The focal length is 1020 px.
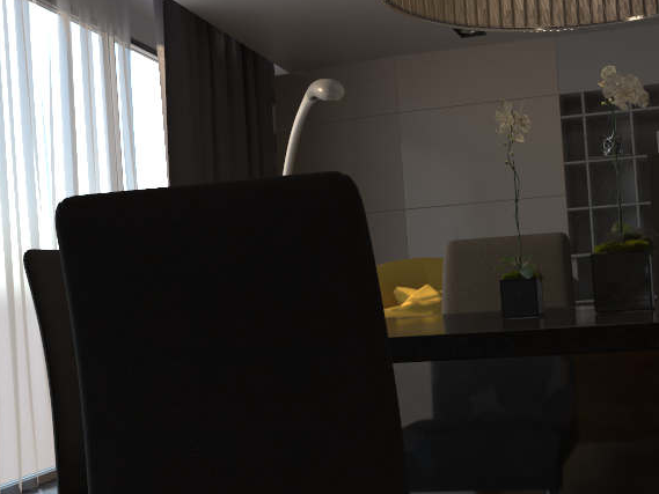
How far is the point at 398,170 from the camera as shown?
24.0ft

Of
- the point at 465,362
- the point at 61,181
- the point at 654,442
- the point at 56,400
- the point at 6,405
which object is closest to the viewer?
the point at 654,442

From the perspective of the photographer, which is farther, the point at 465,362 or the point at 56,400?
the point at 56,400

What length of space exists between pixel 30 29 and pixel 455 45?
2.97 metres

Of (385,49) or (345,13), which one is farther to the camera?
(385,49)

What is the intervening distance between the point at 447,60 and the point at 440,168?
764 mm

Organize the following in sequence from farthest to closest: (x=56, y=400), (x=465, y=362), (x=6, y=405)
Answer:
(x=6, y=405), (x=56, y=400), (x=465, y=362)

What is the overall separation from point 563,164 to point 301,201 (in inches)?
237

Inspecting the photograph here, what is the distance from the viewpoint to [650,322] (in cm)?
141

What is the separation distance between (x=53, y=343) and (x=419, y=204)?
5275mm

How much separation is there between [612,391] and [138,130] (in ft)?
16.2

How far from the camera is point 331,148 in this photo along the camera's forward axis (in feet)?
24.9

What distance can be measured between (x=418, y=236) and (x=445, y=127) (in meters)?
0.79

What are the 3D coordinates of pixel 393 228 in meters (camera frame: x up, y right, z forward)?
(0.13, 0.46, 7.32)

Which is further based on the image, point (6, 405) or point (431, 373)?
point (6, 405)

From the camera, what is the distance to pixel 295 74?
7738 mm

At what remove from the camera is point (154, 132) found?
6830 millimetres

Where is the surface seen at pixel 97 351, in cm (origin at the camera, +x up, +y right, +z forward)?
(-12, -27, 123)

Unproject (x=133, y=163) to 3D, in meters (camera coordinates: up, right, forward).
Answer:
(0.49, -1.14, 6.21)

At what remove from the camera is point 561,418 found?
6.23 feet

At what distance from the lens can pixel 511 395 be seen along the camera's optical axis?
1932 mm

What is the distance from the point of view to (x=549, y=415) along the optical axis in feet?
6.25

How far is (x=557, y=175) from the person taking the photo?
690 cm
